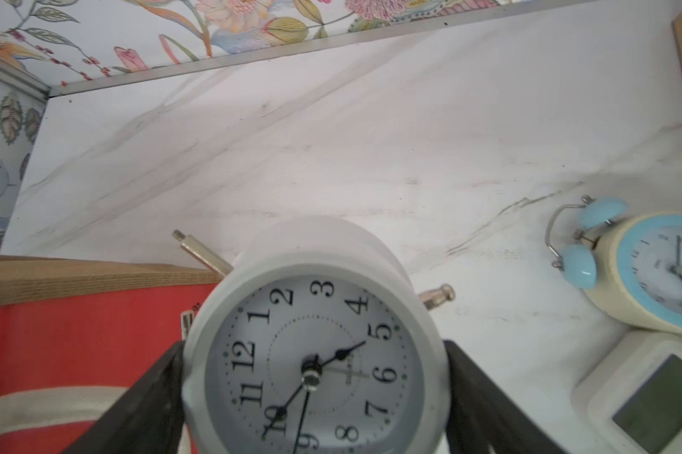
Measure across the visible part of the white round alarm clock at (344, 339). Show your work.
True size ≈ 7.6 cm
Endpoints: (186, 339), (441, 339)
Size in the image = 441 - 186 = 255 px
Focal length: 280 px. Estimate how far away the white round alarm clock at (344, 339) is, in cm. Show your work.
Depth = focal length · true size / size in the image = 280 · 7.6 / 255 = 8.3 cm
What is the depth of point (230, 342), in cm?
9.1
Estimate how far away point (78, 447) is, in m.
0.061
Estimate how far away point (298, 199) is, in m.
0.362
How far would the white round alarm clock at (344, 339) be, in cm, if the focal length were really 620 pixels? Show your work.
Depth = focal length · true size / size in the image = 620 · 7.6 / 255 = 18.5 cm
